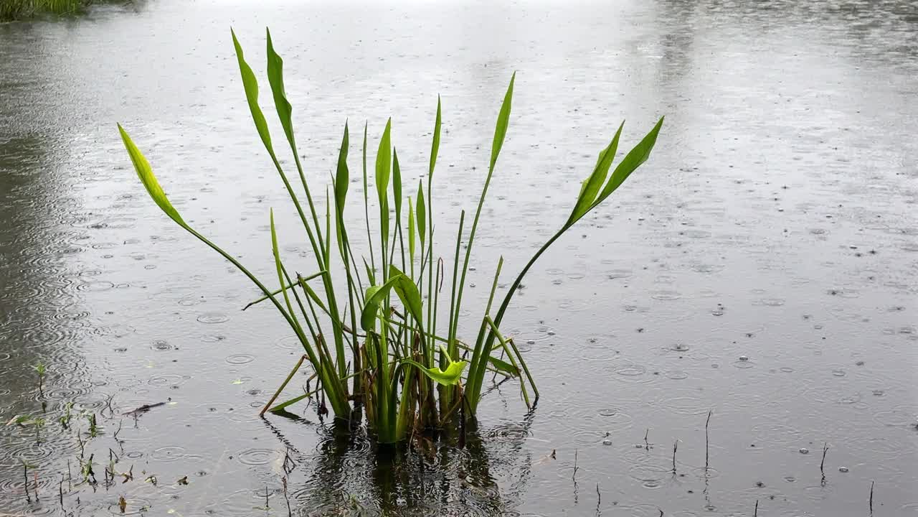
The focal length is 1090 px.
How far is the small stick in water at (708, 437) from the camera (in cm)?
311.1
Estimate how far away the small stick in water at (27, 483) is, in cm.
285.5
